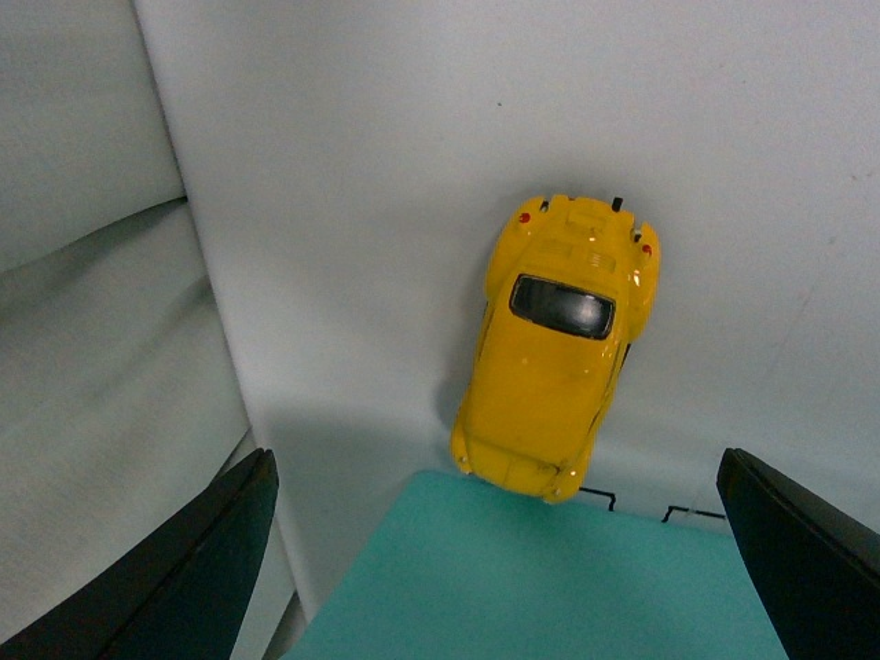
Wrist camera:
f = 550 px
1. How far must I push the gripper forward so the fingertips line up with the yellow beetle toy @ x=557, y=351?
Roughly 4.3 cm.
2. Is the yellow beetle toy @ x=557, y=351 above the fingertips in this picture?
Yes.
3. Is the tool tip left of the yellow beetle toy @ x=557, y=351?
Yes.
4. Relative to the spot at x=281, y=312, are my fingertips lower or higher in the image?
Lower.
